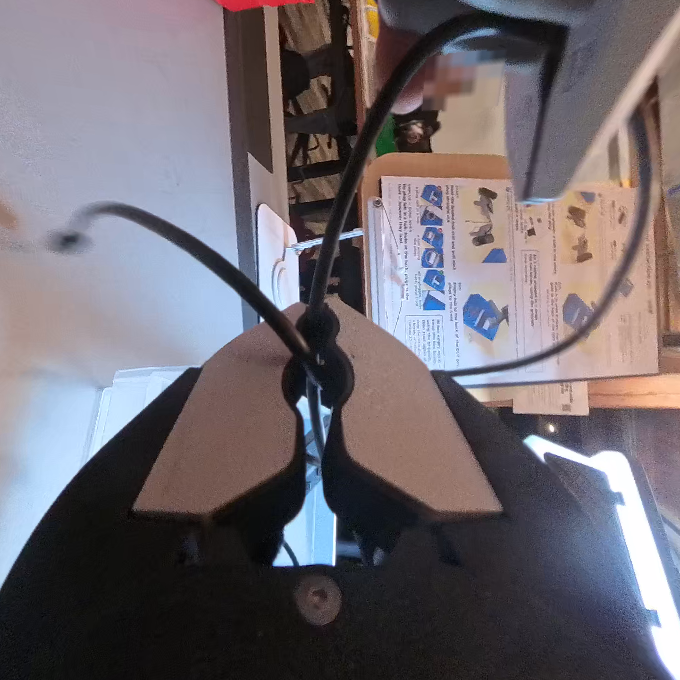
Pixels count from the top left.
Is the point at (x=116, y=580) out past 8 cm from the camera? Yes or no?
No
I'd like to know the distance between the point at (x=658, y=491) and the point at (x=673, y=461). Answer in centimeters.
47.5 cm
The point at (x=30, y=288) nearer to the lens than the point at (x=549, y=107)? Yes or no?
No
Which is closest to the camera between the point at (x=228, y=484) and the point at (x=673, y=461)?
The point at (x=228, y=484)
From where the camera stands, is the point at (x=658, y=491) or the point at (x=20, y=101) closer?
The point at (x=20, y=101)
